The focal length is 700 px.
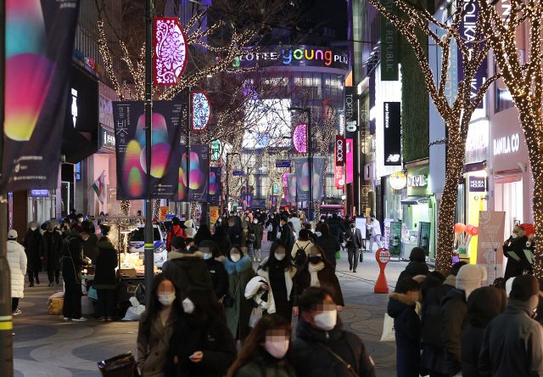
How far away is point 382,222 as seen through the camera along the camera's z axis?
47.0m

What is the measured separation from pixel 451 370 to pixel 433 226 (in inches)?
936

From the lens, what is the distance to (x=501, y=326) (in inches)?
203

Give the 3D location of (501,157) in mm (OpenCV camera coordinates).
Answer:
(6900, -931, 21141)

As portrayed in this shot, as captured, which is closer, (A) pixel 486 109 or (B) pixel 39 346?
(B) pixel 39 346

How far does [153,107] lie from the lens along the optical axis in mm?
12391

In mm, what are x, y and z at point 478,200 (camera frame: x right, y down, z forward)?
(7132, 423, 24172)

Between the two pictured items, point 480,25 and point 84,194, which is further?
point 84,194

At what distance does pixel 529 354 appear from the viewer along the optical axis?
5012mm

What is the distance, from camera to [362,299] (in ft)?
53.8

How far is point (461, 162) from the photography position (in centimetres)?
1630

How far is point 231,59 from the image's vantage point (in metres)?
21.4

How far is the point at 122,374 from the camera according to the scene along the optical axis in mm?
5434

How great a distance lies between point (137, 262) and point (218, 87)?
28.7 metres

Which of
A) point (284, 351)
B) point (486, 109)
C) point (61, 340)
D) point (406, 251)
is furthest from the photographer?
point (406, 251)

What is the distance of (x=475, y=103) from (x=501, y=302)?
10383 millimetres

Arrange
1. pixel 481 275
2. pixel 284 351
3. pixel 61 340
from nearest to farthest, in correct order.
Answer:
pixel 284 351, pixel 481 275, pixel 61 340

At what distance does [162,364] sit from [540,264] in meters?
7.62

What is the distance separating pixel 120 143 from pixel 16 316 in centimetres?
464

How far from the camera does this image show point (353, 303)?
15688 millimetres

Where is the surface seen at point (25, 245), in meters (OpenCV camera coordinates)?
(-7.13, 1.66, 20.34)

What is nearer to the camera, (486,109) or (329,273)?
(329,273)

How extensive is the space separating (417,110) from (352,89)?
941 inches
